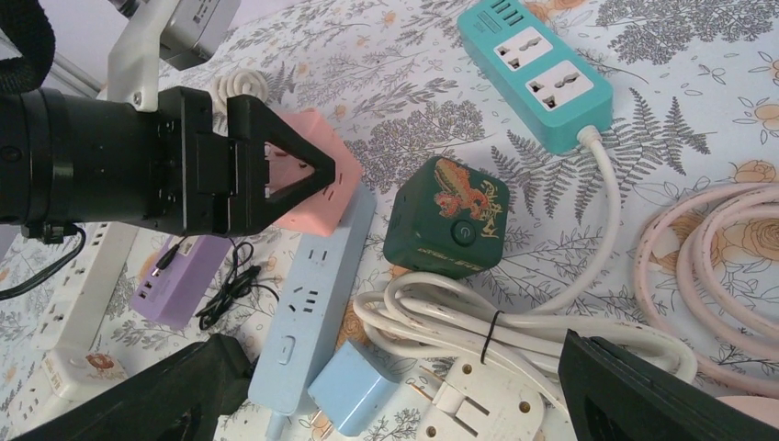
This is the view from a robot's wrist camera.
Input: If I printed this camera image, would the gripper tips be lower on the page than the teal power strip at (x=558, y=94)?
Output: Yes.
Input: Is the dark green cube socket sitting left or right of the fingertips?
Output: Easy: right.
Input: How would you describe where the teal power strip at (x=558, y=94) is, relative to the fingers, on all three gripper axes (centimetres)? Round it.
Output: The teal power strip at (x=558, y=94) is 11 centimetres to the right, 4 centimetres up and 21 centimetres forward.
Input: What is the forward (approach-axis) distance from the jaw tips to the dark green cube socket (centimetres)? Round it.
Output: Around 13 centimetres forward.
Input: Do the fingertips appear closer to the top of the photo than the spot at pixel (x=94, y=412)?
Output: Yes.
